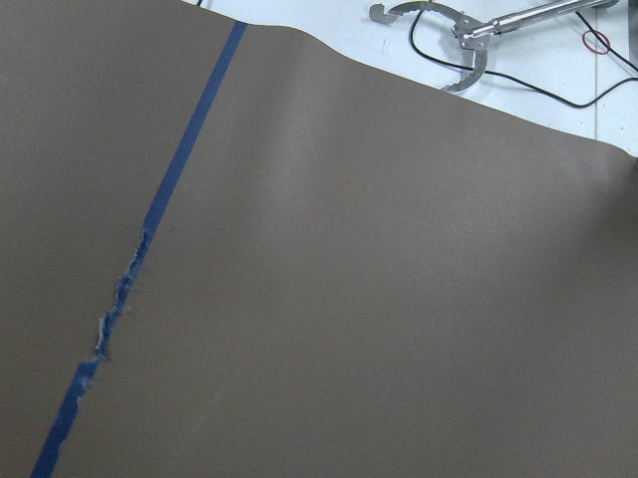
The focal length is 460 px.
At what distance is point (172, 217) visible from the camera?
311 mm

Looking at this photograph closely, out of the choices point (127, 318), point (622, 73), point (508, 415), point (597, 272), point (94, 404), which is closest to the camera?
point (94, 404)

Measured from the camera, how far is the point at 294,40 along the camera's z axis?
0.389 metres

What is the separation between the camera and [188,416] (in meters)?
0.268

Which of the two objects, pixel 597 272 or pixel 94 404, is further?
pixel 597 272

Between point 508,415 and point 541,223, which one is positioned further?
point 541,223

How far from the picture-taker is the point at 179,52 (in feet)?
1.193

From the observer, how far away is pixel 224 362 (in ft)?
0.926

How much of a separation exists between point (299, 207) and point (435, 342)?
131 mm

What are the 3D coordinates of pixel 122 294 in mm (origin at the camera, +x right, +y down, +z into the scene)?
(-122, 33, 287)

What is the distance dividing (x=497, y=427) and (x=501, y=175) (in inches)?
7.56

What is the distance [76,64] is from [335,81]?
19.7cm

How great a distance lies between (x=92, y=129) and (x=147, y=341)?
15.6 cm

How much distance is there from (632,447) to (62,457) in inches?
13.97

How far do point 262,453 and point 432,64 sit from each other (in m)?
0.469

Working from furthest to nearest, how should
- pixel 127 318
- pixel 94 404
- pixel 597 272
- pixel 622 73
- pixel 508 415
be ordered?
pixel 622 73 → pixel 597 272 → pixel 508 415 → pixel 127 318 → pixel 94 404

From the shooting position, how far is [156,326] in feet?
0.930

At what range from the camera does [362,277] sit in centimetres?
32.0

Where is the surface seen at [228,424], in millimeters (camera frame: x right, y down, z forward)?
(-53, 107, 270)

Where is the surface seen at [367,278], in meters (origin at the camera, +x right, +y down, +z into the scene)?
(0.033, 0.025, 0.320)

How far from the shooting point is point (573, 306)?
34.2cm

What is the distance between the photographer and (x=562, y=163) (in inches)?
15.38

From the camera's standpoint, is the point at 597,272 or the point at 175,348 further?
the point at 597,272
